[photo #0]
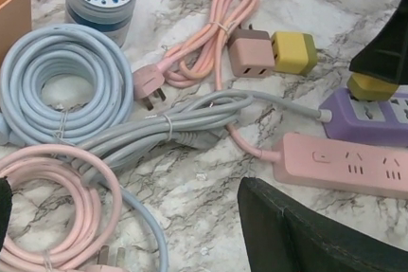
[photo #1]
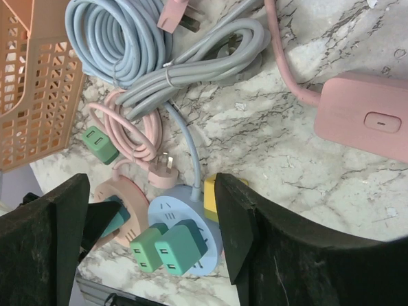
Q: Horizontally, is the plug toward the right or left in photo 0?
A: right
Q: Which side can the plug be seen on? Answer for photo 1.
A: left
